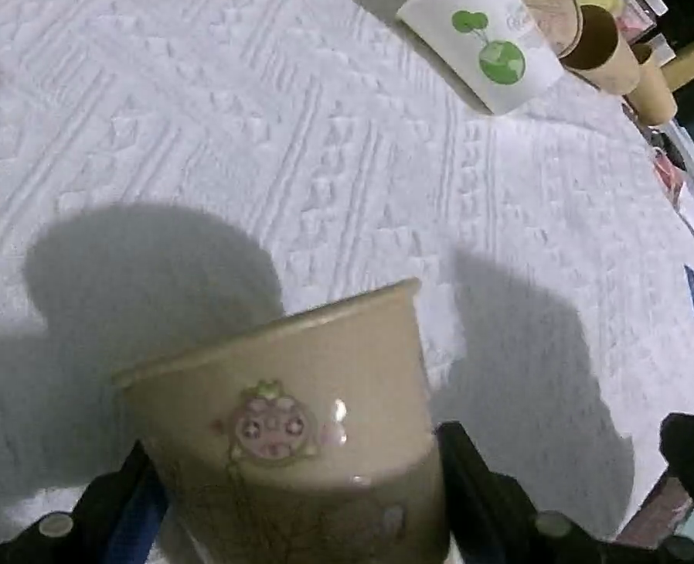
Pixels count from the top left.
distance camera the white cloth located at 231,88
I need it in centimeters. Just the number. 17.3
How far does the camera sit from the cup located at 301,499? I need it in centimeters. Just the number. 7.2
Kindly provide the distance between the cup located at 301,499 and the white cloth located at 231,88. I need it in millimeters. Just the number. 156
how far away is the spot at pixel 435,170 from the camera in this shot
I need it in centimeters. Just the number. 21.9
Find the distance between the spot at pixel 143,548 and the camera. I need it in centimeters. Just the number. 7.9
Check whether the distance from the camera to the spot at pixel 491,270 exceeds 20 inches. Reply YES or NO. NO
